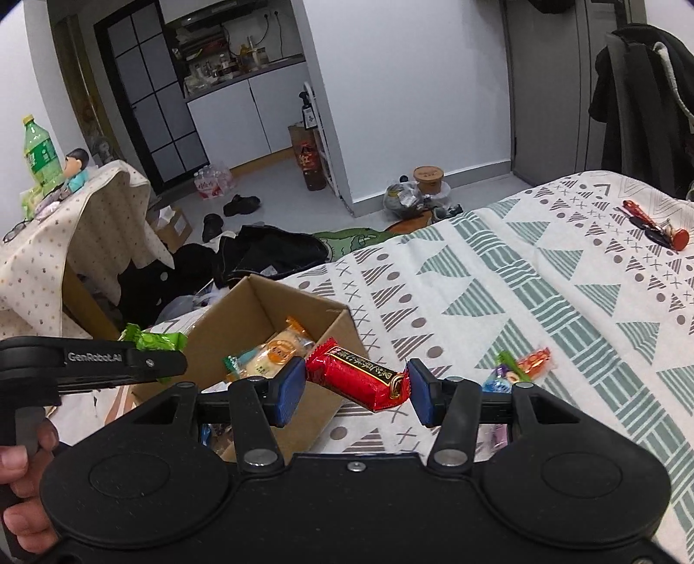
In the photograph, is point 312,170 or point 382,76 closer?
point 382,76

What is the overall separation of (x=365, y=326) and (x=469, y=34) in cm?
146.4

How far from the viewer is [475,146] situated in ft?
4.803

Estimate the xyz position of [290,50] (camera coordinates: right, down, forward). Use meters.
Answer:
(-0.572, -2.048, 2.250)

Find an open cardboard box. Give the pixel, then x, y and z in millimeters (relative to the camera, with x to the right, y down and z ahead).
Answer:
[256,304], at (-126, 25, 396)

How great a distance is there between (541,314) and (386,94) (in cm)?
120.8

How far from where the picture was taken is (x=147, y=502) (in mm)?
36

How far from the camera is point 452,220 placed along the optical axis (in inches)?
20.68

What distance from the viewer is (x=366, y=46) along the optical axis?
3.452ft

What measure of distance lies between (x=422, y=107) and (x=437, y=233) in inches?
41.90

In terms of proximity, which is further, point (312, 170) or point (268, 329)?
point (312, 170)

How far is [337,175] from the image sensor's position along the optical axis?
154.2cm

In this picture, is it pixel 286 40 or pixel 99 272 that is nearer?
pixel 99 272

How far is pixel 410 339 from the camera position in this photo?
0.365 m

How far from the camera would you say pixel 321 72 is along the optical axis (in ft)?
3.555

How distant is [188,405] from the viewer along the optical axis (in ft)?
0.246

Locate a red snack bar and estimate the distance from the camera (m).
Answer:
[356, 378], 0.128 m

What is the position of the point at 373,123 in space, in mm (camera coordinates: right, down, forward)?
(75, -694, 1274)

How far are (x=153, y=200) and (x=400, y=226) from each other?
2.506 meters

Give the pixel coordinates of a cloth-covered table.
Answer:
(65, 226)
